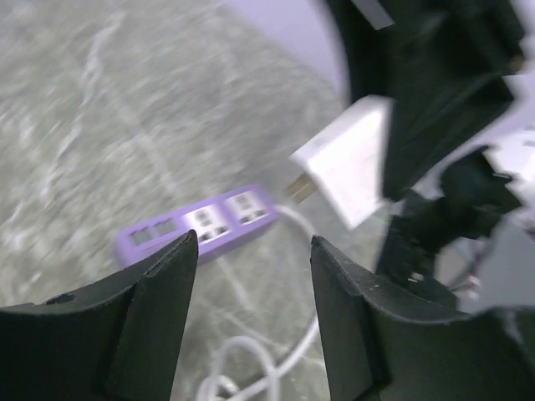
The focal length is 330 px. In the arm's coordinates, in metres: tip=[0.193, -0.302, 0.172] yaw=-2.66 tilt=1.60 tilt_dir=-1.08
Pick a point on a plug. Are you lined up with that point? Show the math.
Plug: at (340, 162)
Where the gripper would land if lowered straight down: (177, 345)
Gap right in the image ≈ 0.037 m
Gap up in the image ≈ 0.044 m
Image right, in the arm's axes = (cos(yaw), sin(yaw)) = (cos(-2.66), sin(-2.66)) = (-0.886, -0.463)
Image up, in the arm's axes = (-sin(yaw), cos(yaw)) = (0.463, -0.886)
Move = gap right × image right + gap up × image up = 0.037 × (-0.886, -0.463) + 0.044 × (0.463, -0.886) = (-0.012, -0.056) m
New position = tip + move = (0.193, -0.302) + (-0.012, -0.056) = (0.181, -0.358) m
Distance to move = √((-0.012)² + (-0.056)²) = 0.057 m
Lined up (within 0.02 m)? 0.057 ≥ 0.02, so no
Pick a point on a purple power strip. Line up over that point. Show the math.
Purple power strip: at (229, 219)
Where the gripper would land if lowered straight down: (177, 345)
Gap right in the image ≈ 0.022 m
Gap up in the image ≈ 0.111 m
Image right, in the arm's axes = (cos(yaw), sin(yaw)) = (cos(-2.66), sin(-2.66)) = (-0.886, -0.463)
Image up, in the arm's axes = (-sin(yaw), cos(yaw)) = (0.463, -0.886)
Move = gap right × image right + gap up × image up = 0.022 × (-0.886, -0.463) + 0.111 × (0.463, -0.886) = (0.032, -0.109) m
New position = tip + move = (0.193, -0.302) + (0.032, -0.109) = (0.225, -0.411) m
Distance to move = √(0.032² + (-0.109)²) = 0.114 m
Lined up before moving (within 0.02 m)? 0.114 ≥ 0.02, so no
